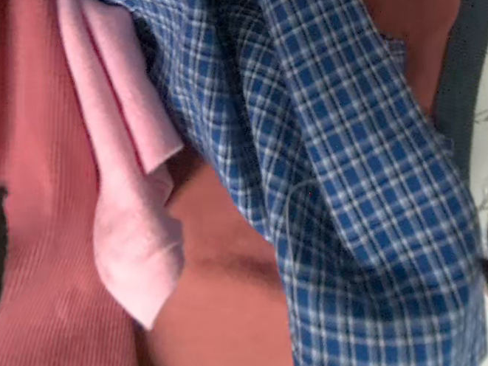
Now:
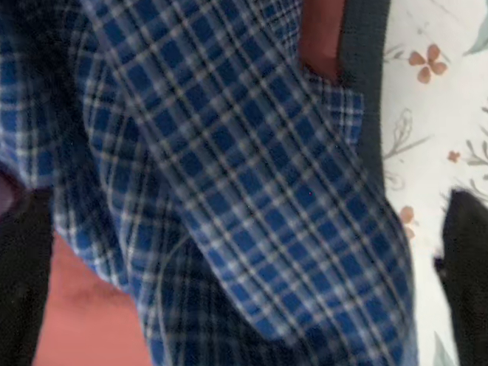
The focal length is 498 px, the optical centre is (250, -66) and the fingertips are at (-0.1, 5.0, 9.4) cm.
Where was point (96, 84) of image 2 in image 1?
[254, 63]
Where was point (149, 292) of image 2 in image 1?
[280, 205]
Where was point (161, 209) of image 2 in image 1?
[291, 154]
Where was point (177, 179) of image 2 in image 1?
[309, 119]
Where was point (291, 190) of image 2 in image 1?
[388, 144]
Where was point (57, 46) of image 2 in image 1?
[231, 36]
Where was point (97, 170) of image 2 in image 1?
[250, 120]
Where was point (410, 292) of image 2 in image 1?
[476, 248]
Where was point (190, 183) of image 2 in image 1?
[318, 124]
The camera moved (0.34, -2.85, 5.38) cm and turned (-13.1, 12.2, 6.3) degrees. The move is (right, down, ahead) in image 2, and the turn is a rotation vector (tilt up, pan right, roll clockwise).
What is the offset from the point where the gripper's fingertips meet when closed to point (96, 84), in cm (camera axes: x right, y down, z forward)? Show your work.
Match in image 1: (254, 63)
Lens distortion: small
Without the rotation = (254, 63) rotated by (13.1, -12.2, -6.3) degrees = (156, -48)
Disparity in y = -48 - 84 = -132 px
Pixels from centre = -48 - (-66) = 18 px
Depth = (focal length · move down - pixels from centre · move ahead) / disparity = (498 · (-2.85) - 18 · 5.38) / (-132) = (-1419.3 - 96.84) / (-132) = -1516.14 / (-132) = 11.5 cm
Right of the camera ≈ -3.6 cm
Down from the camera ≈ 3.2 cm
Offset = (right, down, depth) - fingertips = (-3.6, 3.2, 11.5) - (-0.1, 5.0, 9.4) = (-3.5, -1.8, 2.1) cm
Between the fingers? no
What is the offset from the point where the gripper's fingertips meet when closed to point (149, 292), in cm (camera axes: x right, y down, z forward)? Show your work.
Match in image 1: (280, 205)
Lens distortion: small
Without the rotation = (280, 205) rotated by (13.1, -12.2, -6.3) degrees = (196, 74)
Disparity in y = 74 - 292 = -218 px
Pixels from centre = 74 - (-66) = 140 px
Depth = (focal length · move down - pixels from centre · move ahead) / disparity = (498 · (-2.85) - 140 · 5.38) / (-218) = (-1419.3 - 753.2) / (-218) = -2172.5 / (-218) = 10.0 cm
Right of the camera ≈ -2.0 cm
Down from the camera ≈ 6.7 cm
Offset = (right, down, depth) - fingertips = (-2.0, 6.7, 10.0) - (-0.1, 5.0, 9.4) = (-1.9, 1.7, 0.6) cm
Between the fingers? maybe
